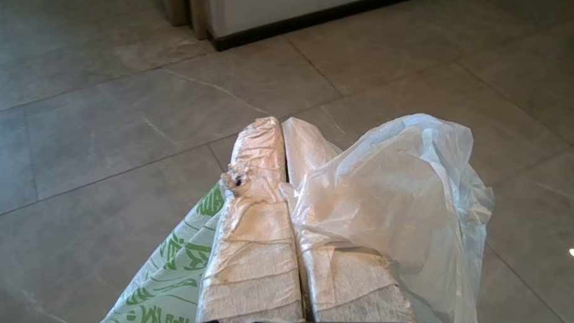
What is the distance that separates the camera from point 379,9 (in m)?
1.527

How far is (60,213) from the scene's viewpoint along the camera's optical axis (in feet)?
2.768

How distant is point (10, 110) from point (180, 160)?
1.736 feet

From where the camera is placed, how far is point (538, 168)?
1036mm

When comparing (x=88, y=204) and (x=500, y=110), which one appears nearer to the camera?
(x=88, y=204)

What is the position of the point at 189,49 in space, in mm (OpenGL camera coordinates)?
(-319, 362, -1285)

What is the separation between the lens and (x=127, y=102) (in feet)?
3.603

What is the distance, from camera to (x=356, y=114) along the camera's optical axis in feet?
3.688

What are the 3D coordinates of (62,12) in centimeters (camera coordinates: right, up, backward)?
(-83.5, 55.5, -141.4)

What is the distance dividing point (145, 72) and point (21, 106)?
0.359 meters

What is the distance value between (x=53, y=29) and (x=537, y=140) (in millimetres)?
1526

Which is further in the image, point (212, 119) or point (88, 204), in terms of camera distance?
point (212, 119)

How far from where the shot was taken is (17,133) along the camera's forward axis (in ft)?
3.253

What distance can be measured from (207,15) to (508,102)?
36.33 inches

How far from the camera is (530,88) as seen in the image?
124.4 cm

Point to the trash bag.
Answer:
[395,197]

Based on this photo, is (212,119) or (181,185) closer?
(181,185)

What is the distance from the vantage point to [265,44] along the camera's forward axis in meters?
1.330
